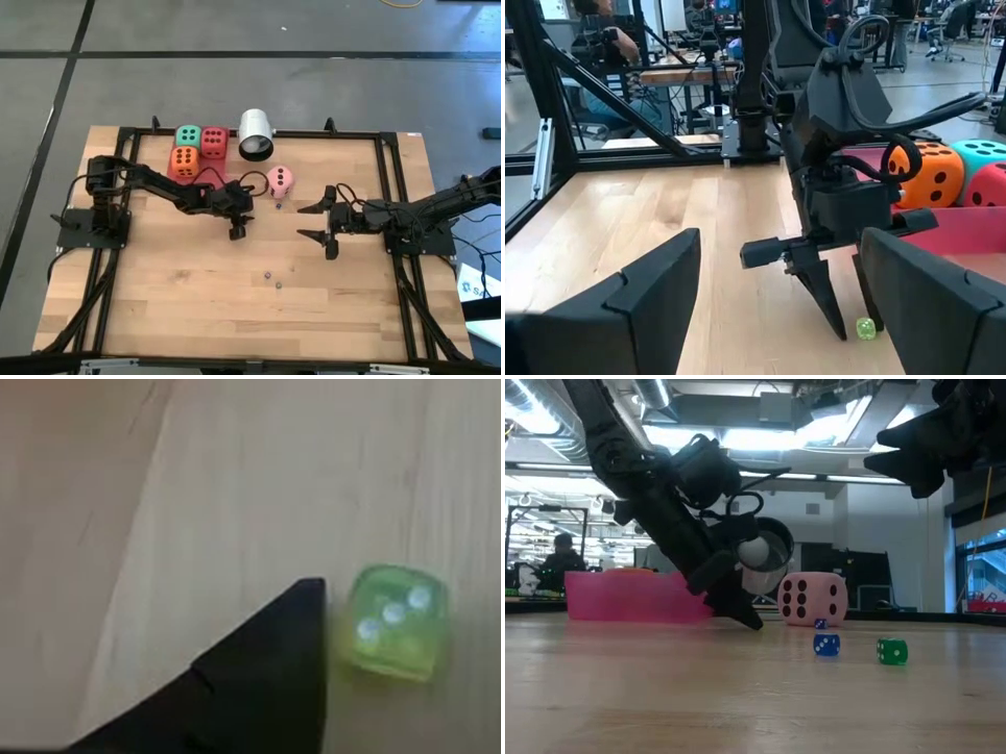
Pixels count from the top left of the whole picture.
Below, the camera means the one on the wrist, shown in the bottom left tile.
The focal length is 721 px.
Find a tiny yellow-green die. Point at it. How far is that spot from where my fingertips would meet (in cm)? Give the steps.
Where the fingertips would meet: at (425, 612), depth: about 11.0 cm
Tiny yellow-green die: at (398, 626), depth: about 10.2 cm
Forward = object depth - fingertip depth = 10.2 - 11.0 = -0.8 cm
Right of the fingertips: about -0.5 cm
Down from the fingertips: about 0.1 cm
Total distance = sqrt(forward^2 + right^2 + down^2) = sqrt((-0.8)^2 + (-0.5)^2 + 0.1^2) = 0.9 cm
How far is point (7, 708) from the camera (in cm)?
11.2
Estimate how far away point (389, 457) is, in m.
0.126
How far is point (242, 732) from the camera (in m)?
0.062
